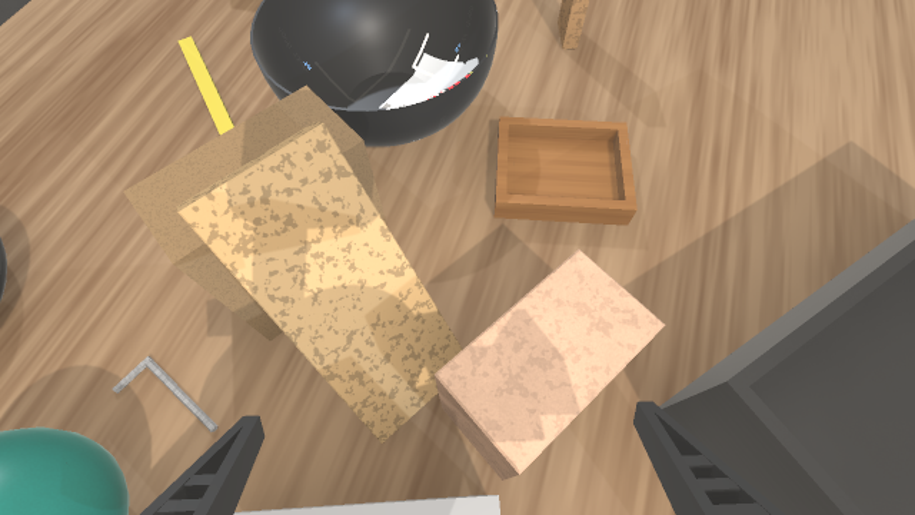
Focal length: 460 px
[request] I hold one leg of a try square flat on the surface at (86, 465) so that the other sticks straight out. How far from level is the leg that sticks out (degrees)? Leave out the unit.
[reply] 13
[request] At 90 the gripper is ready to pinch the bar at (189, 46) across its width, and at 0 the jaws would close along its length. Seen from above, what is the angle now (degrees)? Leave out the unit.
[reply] 62
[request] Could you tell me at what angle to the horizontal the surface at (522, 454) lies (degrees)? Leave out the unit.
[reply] 1
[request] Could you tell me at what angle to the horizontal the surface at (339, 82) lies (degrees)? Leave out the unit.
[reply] 34
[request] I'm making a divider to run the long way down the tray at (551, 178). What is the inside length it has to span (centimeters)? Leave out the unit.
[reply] 6.1
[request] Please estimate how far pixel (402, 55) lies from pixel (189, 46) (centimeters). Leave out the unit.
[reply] 14.1
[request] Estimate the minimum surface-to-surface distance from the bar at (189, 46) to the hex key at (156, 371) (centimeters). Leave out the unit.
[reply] 11.1
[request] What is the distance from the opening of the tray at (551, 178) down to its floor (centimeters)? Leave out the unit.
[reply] 1.0
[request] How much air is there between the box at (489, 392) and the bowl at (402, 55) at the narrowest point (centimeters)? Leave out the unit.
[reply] 9.9
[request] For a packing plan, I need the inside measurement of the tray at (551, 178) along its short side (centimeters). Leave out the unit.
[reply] 4.8
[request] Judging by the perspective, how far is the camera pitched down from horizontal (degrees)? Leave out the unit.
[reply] 63
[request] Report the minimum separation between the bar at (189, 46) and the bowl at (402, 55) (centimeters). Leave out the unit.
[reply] 4.0
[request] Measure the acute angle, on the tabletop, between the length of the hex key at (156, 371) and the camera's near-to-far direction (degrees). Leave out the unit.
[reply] 51
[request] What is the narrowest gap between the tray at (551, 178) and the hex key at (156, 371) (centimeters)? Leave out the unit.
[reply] 16.3
